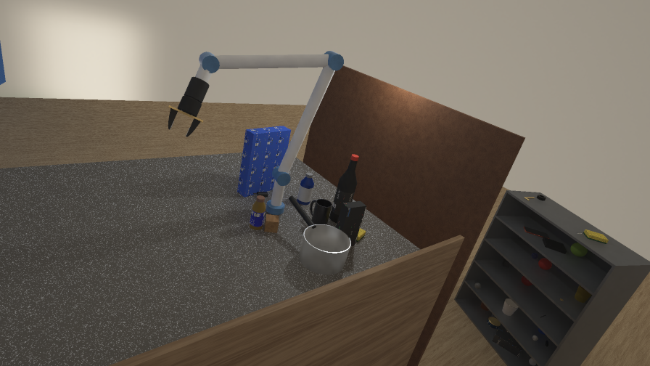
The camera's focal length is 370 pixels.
Q1. camera to the box at (351, 218) distance pls
Tell me briefly.
A1. Looks like 1.38 meters.

Q2. If I'm looking through this camera, how far away is the pot at (323, 242)? Answer in a sentence.
A2. It's 1.41 meters away.

Q3. What's the spatial distance between the bottle at (257, 213) and the box at (351, 218)? Tell me briefly.
A3. Around 0.35 meters, point to point.

Q4. Straight-line distance, the surface at (72, 171) to the surface at (350, 231)? Tell me briefly.
A4. Roughly 1.14 meters.

Q5. How far is the bottle at (257, 213) from where the picture was taken? Answer in a sentence.
A5. That's 1.39 meters.

Q6. Which has the larger distance to the camera, the surface at (305, 57) or the surface at (242, 172)? Tell me briefly.
A6. The surface at (242, 172).

Q7. Find out if the surface at (257, 218) is farther than 2 meters from the camera
Write 1 for yes and 0 for no.
A7. 0

Q8. Are the camera and the surface at (315, 223) less than 2.1 meters apart? Write 1 for yes and 0 for no.
A8. 1

